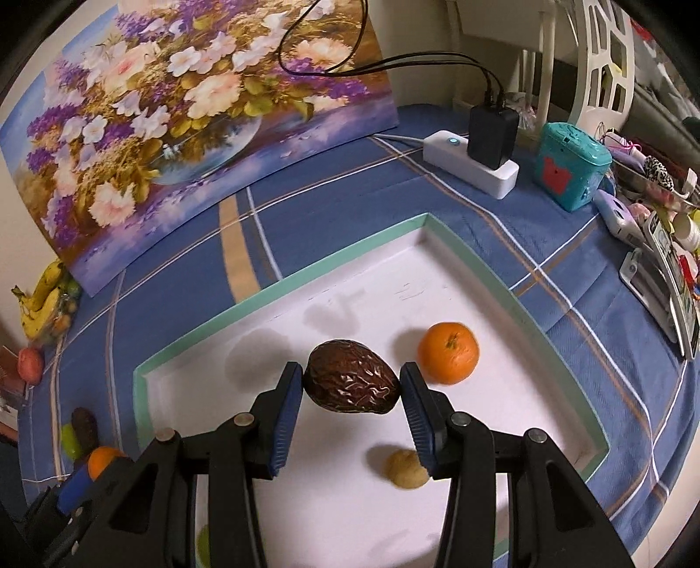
<question>The orange at (448, 350) stays where it is. Does the tray at (329, 509) need to be moved left or right to reach it?</question>
<answer>right</answer>
<question>Is the width of the brown fruit at (346, 377) under 0.85 in? True or false?</question>
<answer>False</answer>
<question>Determine whether the brown fruit at (346, 377) is down or up from the tray at (329, 509) in the image.</question>
<answer>up</answer>
